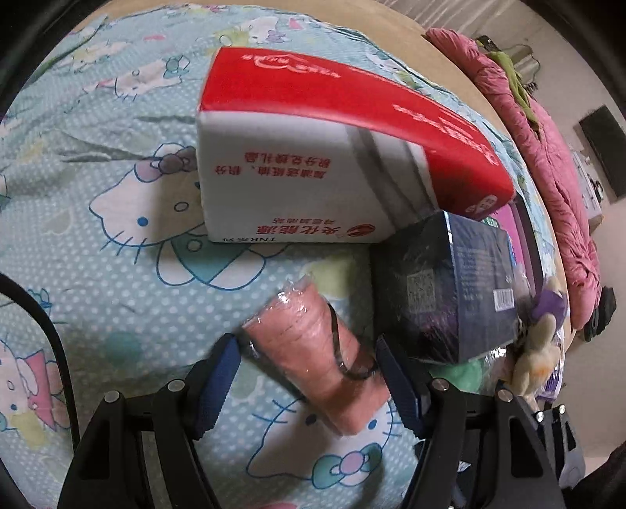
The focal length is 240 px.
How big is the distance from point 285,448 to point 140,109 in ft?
0.808

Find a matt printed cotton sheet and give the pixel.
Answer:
[98,274]

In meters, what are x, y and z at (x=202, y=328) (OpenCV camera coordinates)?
(-0.053, 0.027, 0.108)

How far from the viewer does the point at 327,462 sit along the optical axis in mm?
110

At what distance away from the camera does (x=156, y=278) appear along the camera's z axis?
0.104m

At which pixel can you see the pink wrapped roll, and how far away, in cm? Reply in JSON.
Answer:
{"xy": [313, 360], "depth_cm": 10.4}

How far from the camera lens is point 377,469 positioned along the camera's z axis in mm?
117

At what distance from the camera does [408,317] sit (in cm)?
11.9

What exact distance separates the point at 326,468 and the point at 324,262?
0.127 metres

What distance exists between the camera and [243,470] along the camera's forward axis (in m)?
0.094

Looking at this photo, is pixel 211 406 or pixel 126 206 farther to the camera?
pixel 126 206

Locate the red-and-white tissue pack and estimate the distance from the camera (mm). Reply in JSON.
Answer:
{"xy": [313, 156], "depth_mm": 70}

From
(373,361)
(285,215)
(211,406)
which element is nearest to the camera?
(211,406)

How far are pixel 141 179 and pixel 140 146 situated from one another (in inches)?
1.11

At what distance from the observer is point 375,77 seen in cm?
8.4

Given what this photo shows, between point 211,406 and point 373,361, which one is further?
point 373,361

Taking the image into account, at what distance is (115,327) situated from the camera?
8.7 centimetres

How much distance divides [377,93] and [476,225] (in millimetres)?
84

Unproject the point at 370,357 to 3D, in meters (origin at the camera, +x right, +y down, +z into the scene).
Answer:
(0.033, 0.046, 0.123)

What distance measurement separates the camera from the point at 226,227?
102mm
